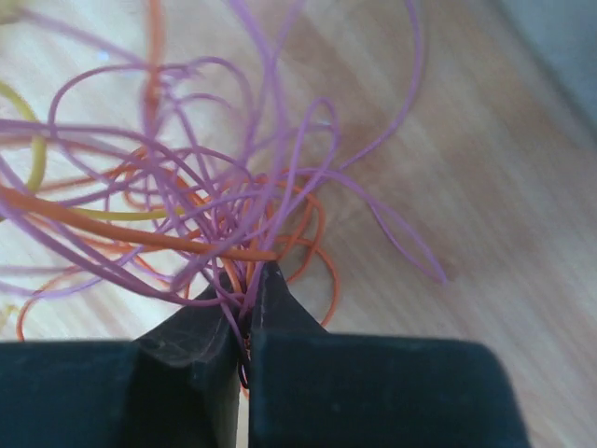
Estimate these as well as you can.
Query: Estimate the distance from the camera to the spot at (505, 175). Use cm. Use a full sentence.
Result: The range from the camera to the spot at (505, 175) is 12.5 cm.
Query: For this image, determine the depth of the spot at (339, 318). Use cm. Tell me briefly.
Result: The depth of the spot at (339, 318) is 15.3 cm.
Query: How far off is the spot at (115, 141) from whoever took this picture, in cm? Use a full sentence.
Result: The distance between the lens and the spot at (115, 141) is 14.5 cm.
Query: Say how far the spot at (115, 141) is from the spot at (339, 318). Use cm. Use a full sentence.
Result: Measured in 3D, the distance from the spot at (115, 141) to the spot at (339, 318) is 10.8 cm.
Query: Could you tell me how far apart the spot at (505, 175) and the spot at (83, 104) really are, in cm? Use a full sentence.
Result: Measured point to point, the spot at (505, 175) and the spot at (83, 104) are 14.7 cm apart.
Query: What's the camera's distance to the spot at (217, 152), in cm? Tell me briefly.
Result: The spot at (217, 152) sits 13.8 cm from the camera.
